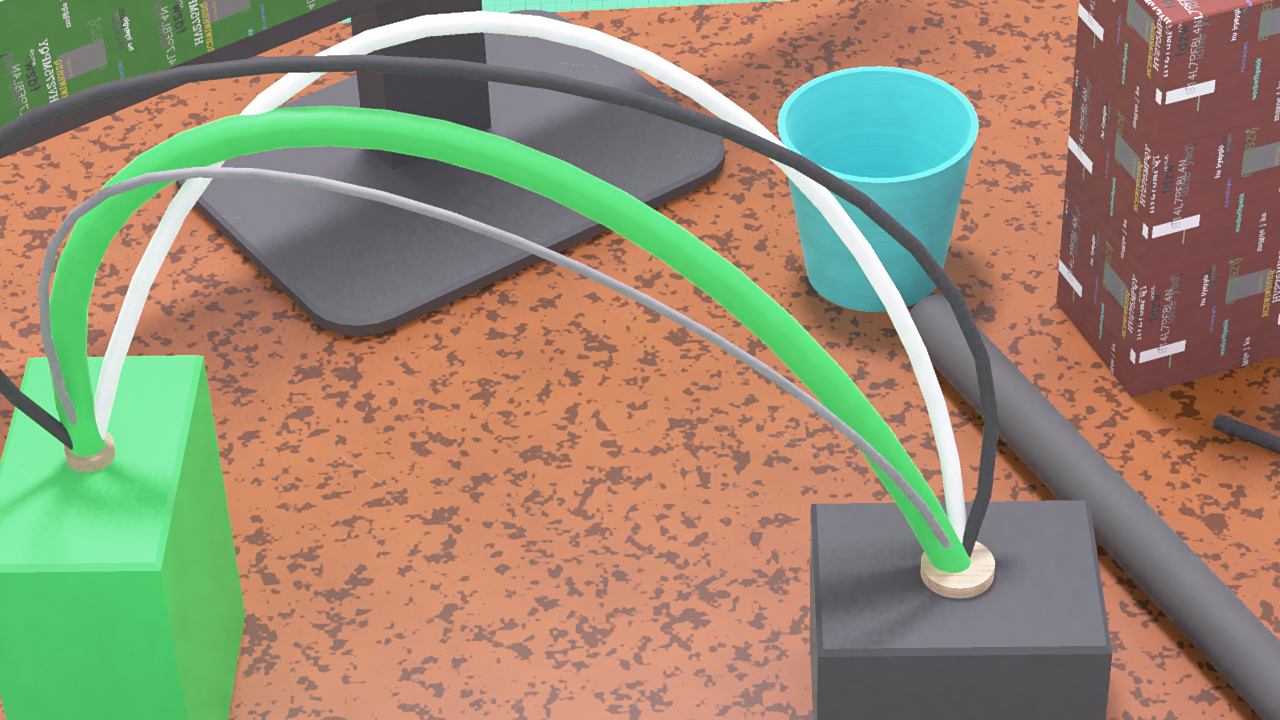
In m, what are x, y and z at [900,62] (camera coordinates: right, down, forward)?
(0.127, -0.145, 1.443)

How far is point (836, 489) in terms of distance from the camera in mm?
1207

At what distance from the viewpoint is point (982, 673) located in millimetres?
1038

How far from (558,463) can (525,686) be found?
0.418ft

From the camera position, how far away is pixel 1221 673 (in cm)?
110.9

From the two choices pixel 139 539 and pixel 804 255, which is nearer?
pixel 139 539

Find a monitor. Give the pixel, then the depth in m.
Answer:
(346, 237), 1.331 m

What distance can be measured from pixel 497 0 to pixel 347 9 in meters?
1.746

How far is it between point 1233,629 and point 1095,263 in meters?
0.201

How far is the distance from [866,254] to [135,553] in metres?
0.270

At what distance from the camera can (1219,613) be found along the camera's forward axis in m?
1.111

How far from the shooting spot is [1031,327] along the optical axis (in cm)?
128.3

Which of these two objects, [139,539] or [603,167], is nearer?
[139,539]

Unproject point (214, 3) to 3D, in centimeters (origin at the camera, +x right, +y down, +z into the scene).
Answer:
(-17.9, -15.0, 124.5)

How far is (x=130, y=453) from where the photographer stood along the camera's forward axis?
1031 mm

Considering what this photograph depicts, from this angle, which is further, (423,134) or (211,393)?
(211,393)

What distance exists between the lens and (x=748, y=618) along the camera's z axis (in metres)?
1.152

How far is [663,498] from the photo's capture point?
1206mm
